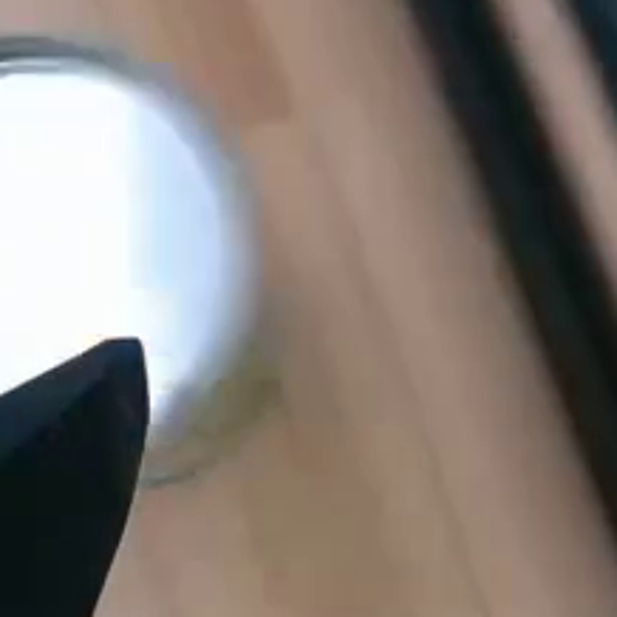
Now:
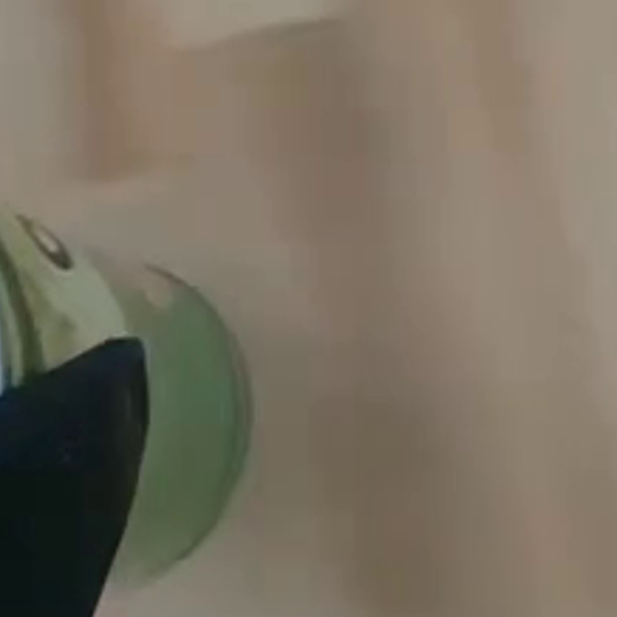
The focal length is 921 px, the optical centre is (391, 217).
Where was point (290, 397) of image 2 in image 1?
out of view
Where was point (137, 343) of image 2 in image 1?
on the gripper
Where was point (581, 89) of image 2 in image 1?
out of view
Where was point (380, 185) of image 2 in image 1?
out of view
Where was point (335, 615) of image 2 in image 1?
out of view
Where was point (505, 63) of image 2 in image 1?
out of view
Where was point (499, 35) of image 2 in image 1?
out of view
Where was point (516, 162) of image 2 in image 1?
out of view
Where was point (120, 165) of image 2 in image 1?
out of view
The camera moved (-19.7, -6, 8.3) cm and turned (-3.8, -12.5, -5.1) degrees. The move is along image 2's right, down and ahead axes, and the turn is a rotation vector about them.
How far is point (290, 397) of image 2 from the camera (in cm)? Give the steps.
In image 1: out of view, so can't triangulate
Depth ≈ 18.5 cm
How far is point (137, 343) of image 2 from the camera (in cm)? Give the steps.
In image 1: it moves with the camera, so can't triangulate
Depth ≈ 10.5 cm
